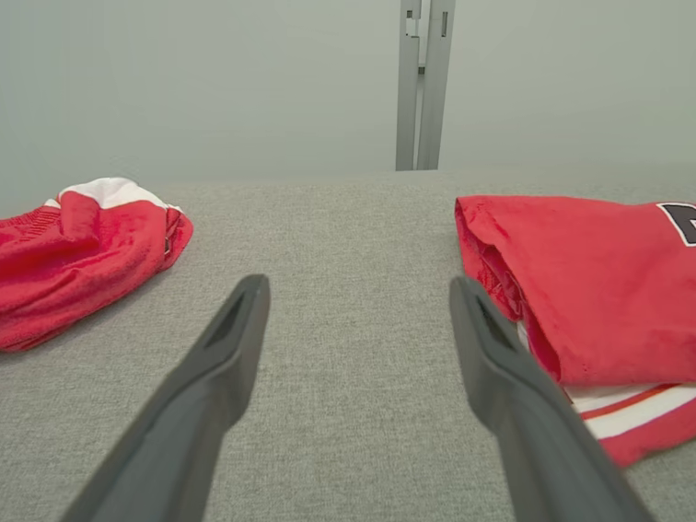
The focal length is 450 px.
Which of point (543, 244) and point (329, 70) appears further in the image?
point (329, 70)

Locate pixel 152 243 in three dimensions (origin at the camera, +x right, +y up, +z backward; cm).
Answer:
(-13.6, 1.2, -31.2)

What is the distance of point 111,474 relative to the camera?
0.189ft

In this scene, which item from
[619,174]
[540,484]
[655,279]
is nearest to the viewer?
[540,484]

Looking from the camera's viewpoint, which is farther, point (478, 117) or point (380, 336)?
point (478, 117)

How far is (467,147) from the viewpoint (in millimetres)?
804

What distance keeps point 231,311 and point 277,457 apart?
0.139 meters

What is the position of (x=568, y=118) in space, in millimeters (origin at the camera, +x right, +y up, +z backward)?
(388, 251, -789)

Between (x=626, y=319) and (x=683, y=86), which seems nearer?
(x=626, y=319)

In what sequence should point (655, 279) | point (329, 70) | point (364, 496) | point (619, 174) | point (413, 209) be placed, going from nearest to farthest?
1. point (364, 496)
2. point (655, 279)
3. point (413, 209)
4. point (619, 174)
5. point (329, 70)

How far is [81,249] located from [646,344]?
33.8 cm

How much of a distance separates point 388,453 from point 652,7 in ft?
2.753

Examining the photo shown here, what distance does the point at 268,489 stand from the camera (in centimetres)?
19.6

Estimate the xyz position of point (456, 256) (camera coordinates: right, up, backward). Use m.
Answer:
(0.079, 0.003, -0.329)

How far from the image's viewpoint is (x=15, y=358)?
0.849ft

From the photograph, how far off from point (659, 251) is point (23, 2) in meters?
0.847

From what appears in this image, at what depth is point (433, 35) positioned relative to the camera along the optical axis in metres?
0.703

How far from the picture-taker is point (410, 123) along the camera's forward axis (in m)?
0.781

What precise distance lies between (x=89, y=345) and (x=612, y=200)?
435 millimetres

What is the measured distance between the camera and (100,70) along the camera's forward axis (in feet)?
2.288

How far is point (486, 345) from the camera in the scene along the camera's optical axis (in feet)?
0.290

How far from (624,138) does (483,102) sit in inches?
11.16

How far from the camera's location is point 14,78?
69.1cm
